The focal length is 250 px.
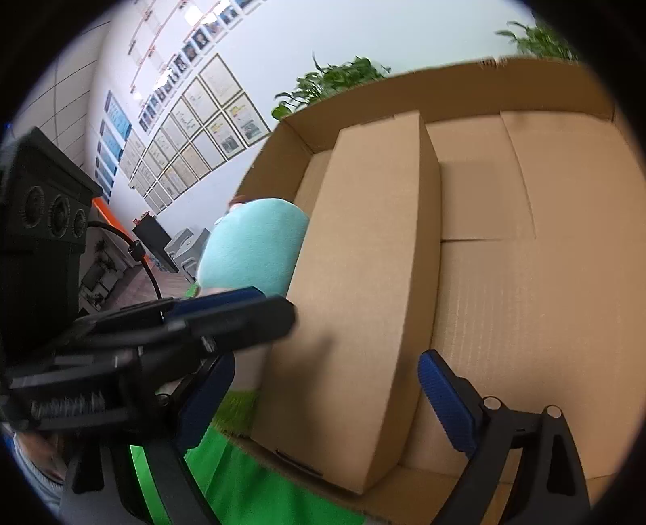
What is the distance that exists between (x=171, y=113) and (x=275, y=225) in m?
2.039

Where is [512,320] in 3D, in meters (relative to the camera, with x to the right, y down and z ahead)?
(0.124, 0.028, 0.128)

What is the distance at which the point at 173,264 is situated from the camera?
3123 mm

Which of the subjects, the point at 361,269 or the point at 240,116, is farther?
the point at 240,116

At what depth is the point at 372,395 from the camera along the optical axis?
11.2 cm

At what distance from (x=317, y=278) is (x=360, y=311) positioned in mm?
40

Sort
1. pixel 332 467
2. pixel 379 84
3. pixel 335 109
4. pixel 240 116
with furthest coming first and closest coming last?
pixel 240 116, pixel 335 109, pixel 379 84, pixel 332 467

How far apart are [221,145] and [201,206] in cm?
87.7

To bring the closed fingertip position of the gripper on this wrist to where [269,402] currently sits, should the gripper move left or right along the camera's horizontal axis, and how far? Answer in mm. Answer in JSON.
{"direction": "left", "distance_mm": 37}

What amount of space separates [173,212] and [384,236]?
10.237ft

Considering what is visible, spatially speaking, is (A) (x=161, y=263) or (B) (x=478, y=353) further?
(A) (x=161, y=263)

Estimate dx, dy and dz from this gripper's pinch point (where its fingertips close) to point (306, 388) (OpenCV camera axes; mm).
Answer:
(-12, 27, 4)

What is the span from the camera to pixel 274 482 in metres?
0.156

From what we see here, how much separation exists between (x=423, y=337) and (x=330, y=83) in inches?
37.90

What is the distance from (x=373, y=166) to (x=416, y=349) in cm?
13.5

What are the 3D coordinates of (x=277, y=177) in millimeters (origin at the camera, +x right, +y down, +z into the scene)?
(-62, -135, 309)

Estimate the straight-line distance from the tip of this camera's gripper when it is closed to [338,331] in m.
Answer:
0.013

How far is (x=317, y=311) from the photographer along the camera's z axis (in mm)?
151

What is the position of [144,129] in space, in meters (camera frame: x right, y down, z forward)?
(-1.700, -1.408, 1.553)

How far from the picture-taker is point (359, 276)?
0.474 feet

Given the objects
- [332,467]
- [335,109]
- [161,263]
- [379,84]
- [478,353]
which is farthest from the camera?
[161,263]

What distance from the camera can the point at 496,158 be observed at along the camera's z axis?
0.174m

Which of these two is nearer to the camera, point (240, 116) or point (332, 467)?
point (332, 467)

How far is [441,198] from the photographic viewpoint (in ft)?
0.636

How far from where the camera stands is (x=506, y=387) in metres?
0.113

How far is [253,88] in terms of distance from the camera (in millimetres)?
1034

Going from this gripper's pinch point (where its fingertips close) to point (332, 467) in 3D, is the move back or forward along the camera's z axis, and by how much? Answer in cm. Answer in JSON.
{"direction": "back", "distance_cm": 2.5}
